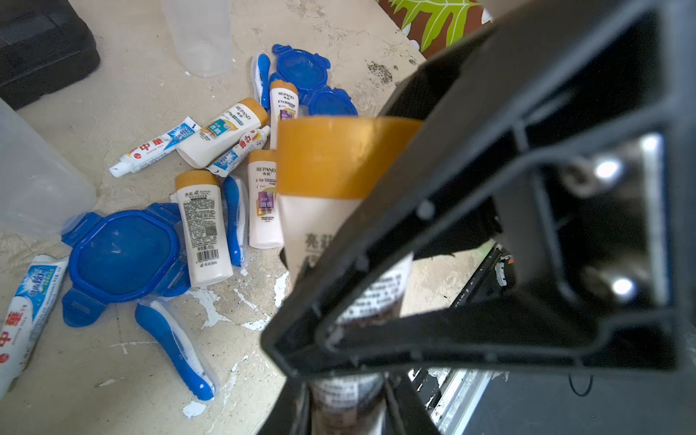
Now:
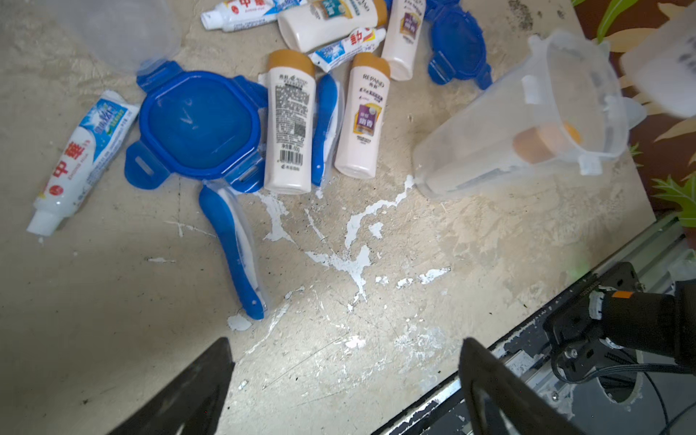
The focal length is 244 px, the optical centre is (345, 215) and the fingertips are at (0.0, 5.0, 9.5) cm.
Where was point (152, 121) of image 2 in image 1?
[81, 268]
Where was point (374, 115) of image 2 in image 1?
[272, 196]
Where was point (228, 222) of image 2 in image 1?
[165, 326]
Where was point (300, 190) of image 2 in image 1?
[223, 277]
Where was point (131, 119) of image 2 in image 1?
[62, 273]
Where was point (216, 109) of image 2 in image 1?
[136, 237]
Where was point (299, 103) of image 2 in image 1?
[206, 210]
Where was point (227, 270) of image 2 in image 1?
[173, 367]
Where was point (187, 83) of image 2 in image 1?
[106, 226]
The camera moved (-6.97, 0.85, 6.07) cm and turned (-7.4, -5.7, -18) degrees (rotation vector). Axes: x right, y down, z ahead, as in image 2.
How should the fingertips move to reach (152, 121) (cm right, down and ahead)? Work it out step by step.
Same point in image 1: (81, 268)
Lens distortion: small, but non-square pixels can throw off triangulation
Depth: about 18.5 cm
Right of the camera: about -14.7 cm
Down from the camera: about -6.6 cm
From the fingertips = (right, down, depth) - fingertips = (-14.7, -6.6, 18.5) - (0.0, 5.0, 9.5) = (-14.7, -11.6, 9.0) cm
Between the fingers? no
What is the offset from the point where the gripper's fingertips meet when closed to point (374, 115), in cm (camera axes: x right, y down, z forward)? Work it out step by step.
Same point in image 1: (272, 196)
Lens distortion: small
Corrected for the turn = (272, 196) rotated by (7.4, 5.7, 18) degrees = (310, 147)
Disparity in x = 310 - 374 = -64 px
Pixels from centre = 310 - 345 = -35 px
Depth = (focal length * move right - pixels from centre * move ahead) / disparity = (244 * (-6.97) - (-35) * 6.07) / (-64) = (-1700.68 - (-212.45)) / (-64) = -1488.23 / (-64) = 23.3 cm
Right of the camera: about 2.7 cm
Down from the camera: about -8.9 cm
From the fingertips = (right, down, depth) - fingertips = (2.7, -8.9, 23.3) - (0.0, 5.0, 9.5) = (2.7, -13.9, 13.8) cm
Between the fingers? no
